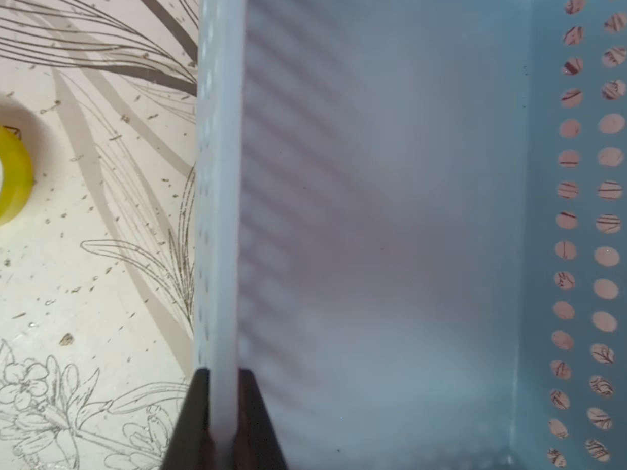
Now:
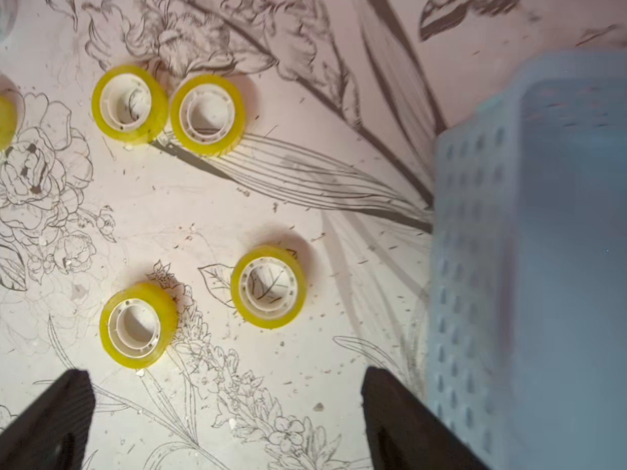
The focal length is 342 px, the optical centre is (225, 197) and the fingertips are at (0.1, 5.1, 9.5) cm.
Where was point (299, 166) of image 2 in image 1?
[15, 3]
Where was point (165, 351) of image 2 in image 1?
out of view
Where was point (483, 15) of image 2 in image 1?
out of view
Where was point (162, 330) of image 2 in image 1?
out of view
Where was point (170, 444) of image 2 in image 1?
out of view
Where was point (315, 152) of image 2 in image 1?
out of view
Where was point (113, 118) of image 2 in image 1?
out of view
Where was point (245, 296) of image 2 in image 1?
out of view
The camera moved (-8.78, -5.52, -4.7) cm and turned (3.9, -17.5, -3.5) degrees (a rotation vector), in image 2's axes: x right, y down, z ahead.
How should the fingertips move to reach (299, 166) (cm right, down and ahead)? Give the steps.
In image 1: (15, 3)
Lens distortion: small
Corrected for the turn = (15, 3) rotated by (-3.9, 17.5, 3.5) degrees = (153, 45)
Shift in x = 153 - 299 = -146 px
Pixels from centre = 153 - 225 = -72 px
Depth = (focal length · move right - pixels from centre · move ahead) / shift = (342 · (-8.78) - (-72) · (-4.7)) / (-146) = (-3002.76 - 338.4) / (-146) = -3341.16 / (-146) = 22.9 cm
Right of the camera ≈ 4.9 cm
Down from the camera ≈ -1.9 cm
Offset = (right, down, depth) - fingertips = (4.9, -1.9, 22.9) - (0.1, 5.1, 9.5) = (4.8, -7.0, 13.4) cm
Between the fingers? no
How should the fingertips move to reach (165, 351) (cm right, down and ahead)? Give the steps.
In image 1: out of view, so can't triangulate
Depth ≈ 23.7 cm
Right of the camera ≈ -4.2 cm
Down from the camera ≈ 9.9 cm
Offset = (right, down, depth) - fingertips = (-4.2, 9.9, 23.7) - (0.1, 5.1, 9.5) = (-4.3, 4.8, 14.2) cm
Between the fingers? no
